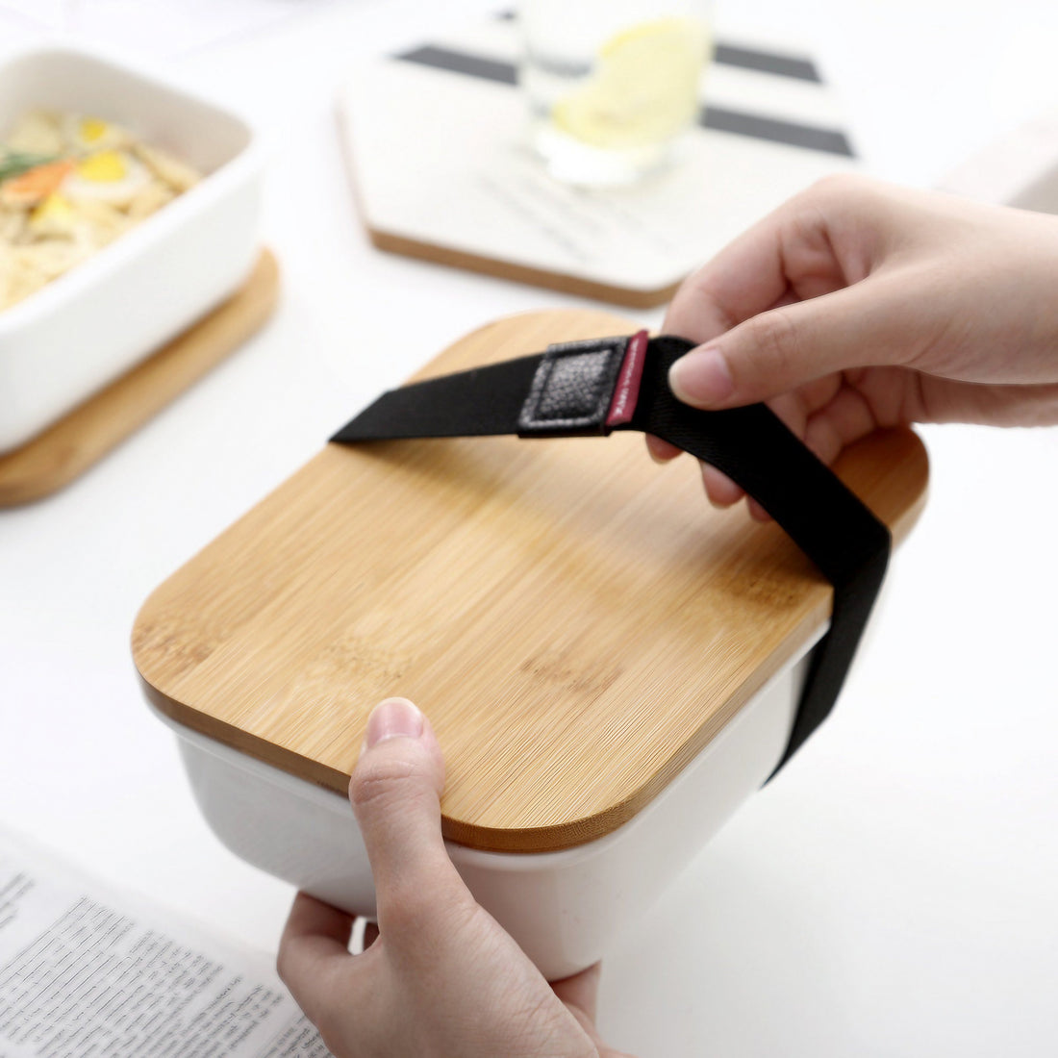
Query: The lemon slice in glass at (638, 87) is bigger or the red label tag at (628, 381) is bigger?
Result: The lemon slice in glass
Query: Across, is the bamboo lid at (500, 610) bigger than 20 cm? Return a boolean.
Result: False
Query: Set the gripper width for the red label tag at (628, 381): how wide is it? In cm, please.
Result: 0.5 cm
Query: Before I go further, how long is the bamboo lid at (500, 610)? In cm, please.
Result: 18.2 cm
